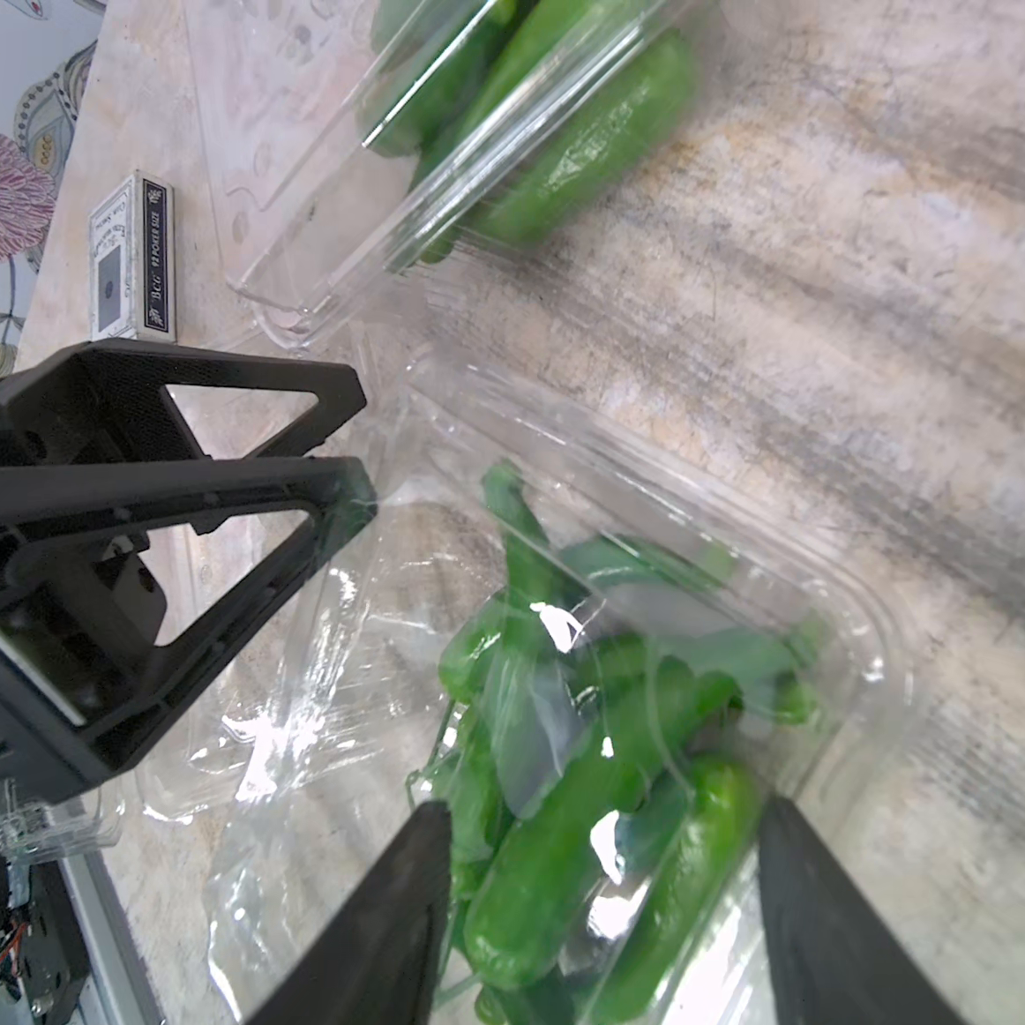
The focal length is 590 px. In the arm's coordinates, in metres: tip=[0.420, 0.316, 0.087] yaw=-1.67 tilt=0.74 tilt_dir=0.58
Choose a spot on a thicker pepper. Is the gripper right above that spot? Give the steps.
Thicker pepper: pixel (663, 913)
Going straight down, the gripper lands at: (680, 783)
Error right in the image: about -0.002 m
Error up in the image: about -0.022 m
Image right, in the arm's axes = (cos(yaw), sin(yaw)) = (cos(-1.67), sin(-1.67)) = (-0.099, -0.995)
Image up, in the arm's axes = (-sin(yaw), cos(yaw)) = (0.995, -0.099)
Move = error right * image right + error up * image up = -0.002 * (-0.099, -0.995) + (-0.022) * (0.995, -0.099) = (-0.022, 0.004) m
New position = tip + move = (0.420, 0.316) + (-0.022, 0.004) = (0.398, 0.320) m
Distance to move = sqrt((-0.022)^2 + 0.004^2) = 0.022 m
Lined up (within 0.02 m)? 0.022 >= 0.02, so no
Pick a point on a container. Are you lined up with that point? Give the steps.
Container: pixel (370, 740)
Going straight down, the gripper lands at: (680, 783)
Error right in the image: about -0.149 m
Error up in the image: about -0.023 m, after correcting for the viewing angle (in raw pixels, the point is above the landing spot)
Image right, in the arm's axes = (cos(yaw), sin(yaw)) = (cos(-1.67), sin(-1.67)) = (-0.099, -0.995)
Image up, in the arm's axes = (-sin(yaw), cos(yaw)) = (0.995, -0.099)
Move = error right * image right + error up * image up = -0.149 * (-0.099, -0.995) + (-0.023) * (0.995, -0.099) = (-0.008, 0.151) m
New position = tip + move = (0.420, 0.316) + (-0.008, 0.151) = (0.412, 0.467) m
Distance to move = sqrt((-0.008)^2 + 0.151^2) = 0.151 m
Lined up (within 0.02 m)? 0.151 >= 0.02, so no
